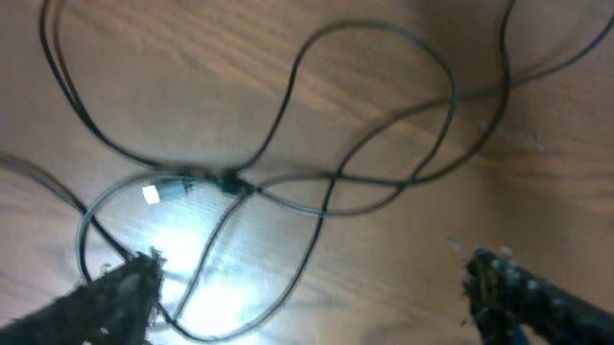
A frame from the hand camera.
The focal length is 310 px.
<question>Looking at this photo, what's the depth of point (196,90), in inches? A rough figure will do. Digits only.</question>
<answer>12</answer>
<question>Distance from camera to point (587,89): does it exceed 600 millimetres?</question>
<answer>no</answer>
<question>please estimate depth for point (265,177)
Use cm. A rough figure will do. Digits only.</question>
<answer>32</answer>
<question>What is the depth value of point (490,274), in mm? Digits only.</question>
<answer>78</answer>
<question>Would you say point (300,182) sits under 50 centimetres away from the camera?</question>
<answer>yes</answer>
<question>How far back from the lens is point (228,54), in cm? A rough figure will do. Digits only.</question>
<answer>30</answer>
